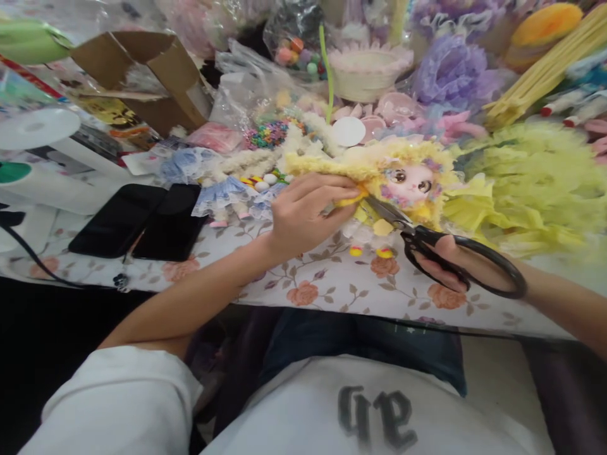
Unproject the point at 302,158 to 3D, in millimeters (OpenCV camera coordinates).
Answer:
(0, -91, 204)

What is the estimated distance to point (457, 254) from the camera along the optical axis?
0.14 metres

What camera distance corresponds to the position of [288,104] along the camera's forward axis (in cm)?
36.4

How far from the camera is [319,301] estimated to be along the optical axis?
10.16 inches

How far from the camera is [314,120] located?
0.991ft

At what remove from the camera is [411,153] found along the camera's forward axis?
0.527 ft

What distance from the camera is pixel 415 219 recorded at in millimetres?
204

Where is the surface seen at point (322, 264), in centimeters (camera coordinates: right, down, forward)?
(2.8, 6.7, 27.1)

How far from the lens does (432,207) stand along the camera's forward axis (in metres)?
0.20

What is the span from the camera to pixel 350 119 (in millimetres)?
308

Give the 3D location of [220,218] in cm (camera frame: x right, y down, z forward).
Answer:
(-11.7, -1.6, 31.5)

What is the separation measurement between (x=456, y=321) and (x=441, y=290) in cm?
5.4

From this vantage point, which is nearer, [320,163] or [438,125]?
[320,163]

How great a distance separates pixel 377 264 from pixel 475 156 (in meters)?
0.28

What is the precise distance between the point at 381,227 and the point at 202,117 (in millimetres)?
396

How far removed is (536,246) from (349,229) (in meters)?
0.25

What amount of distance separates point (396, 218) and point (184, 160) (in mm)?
318

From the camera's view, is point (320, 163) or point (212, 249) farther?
point (212, 249)

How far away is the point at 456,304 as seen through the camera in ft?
0.74

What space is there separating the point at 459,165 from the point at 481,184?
90 mm
